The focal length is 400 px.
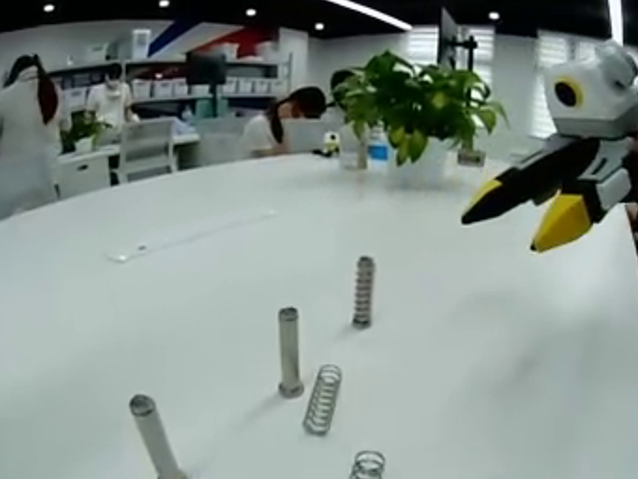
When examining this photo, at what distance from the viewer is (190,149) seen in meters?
3.138

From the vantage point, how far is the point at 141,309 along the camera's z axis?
0.344 metres

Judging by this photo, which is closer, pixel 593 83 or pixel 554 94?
pixel 593 83

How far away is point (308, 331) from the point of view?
1.022ft

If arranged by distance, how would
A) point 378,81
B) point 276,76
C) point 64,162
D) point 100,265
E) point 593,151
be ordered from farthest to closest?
point 276,76 > point 64,162 > point 378,81 > point 100,265 > point 593,151

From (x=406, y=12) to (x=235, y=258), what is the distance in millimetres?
6248

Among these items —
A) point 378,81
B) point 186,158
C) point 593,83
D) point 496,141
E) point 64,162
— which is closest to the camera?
point 593,83

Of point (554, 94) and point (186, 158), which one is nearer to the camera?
point (554, 94)

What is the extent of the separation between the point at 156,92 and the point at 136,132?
291.4 cm

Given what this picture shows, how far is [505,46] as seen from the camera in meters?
4.929

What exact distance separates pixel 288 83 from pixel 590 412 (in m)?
7.023

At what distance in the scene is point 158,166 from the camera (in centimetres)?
296.3

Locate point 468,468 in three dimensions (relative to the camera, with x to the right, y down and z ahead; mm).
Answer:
(79, 120, 174)

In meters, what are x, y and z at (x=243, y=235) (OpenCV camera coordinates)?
(-0.107, -0.007, 0.553)

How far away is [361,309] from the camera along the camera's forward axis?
31.5 centimetres

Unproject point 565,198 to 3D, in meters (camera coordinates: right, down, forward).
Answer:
(0.164, -0.034, 0.230)

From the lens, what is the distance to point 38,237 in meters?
0.597

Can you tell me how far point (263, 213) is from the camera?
665mm

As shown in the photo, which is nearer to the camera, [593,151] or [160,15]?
[593,151]

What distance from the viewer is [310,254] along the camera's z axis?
1.574 feet

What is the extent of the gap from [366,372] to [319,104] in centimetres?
175.8

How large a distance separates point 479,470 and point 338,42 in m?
7.633

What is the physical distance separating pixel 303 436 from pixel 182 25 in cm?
666.6
